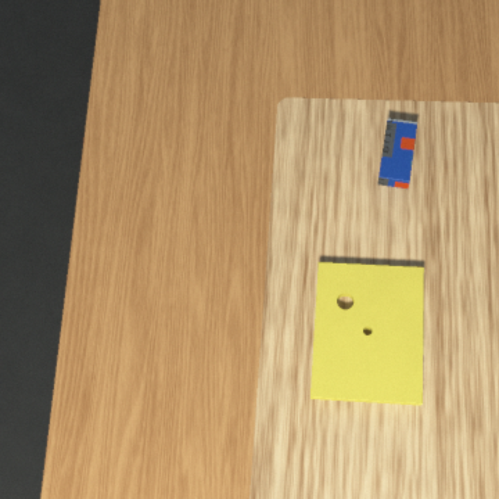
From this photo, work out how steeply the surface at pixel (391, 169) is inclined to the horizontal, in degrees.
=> Roughly 0 deg.
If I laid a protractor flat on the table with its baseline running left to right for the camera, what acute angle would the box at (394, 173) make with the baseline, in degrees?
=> Roughly 79 deg.
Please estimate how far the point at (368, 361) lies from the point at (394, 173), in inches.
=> Roughly 9.6 inches.
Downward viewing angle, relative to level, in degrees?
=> Roughly 69 deg.
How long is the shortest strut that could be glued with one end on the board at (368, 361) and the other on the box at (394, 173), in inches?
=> Roughly 4.4 inches.
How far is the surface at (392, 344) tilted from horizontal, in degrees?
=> Roughly 0 deg.
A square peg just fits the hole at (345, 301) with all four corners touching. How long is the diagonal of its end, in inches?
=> Roughly 0.8 inches.
